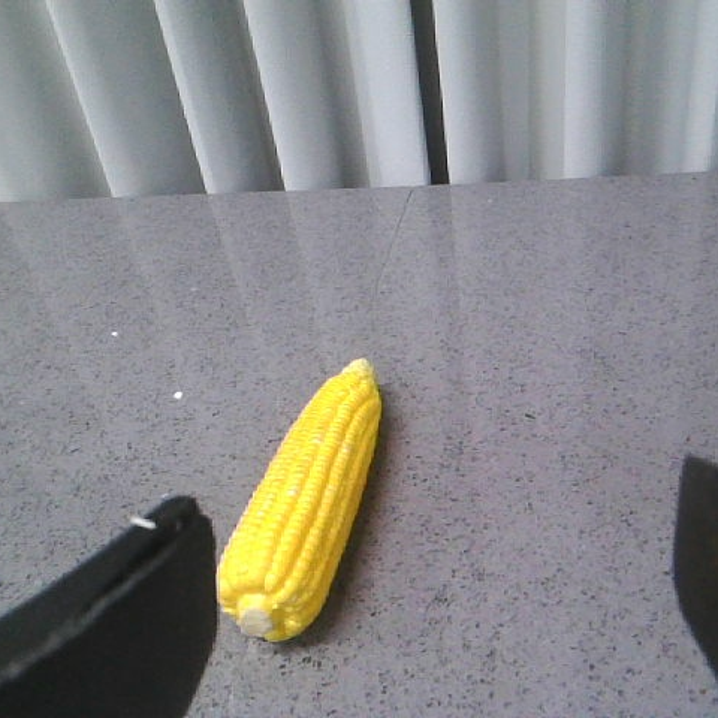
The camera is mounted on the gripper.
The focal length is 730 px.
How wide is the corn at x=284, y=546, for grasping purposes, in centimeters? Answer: 4.9
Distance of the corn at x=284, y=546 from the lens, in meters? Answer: 0.313
